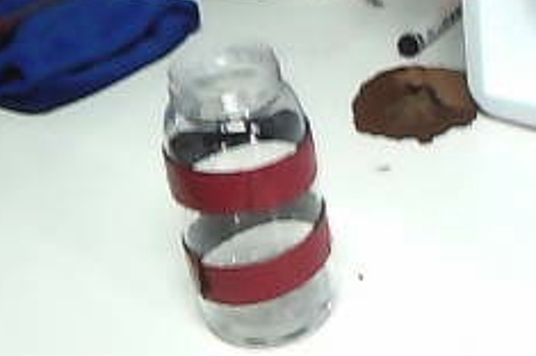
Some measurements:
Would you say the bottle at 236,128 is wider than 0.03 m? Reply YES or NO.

YES

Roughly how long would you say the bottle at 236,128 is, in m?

approx. 0.130 m

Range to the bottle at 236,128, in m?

approx. 0.408 m

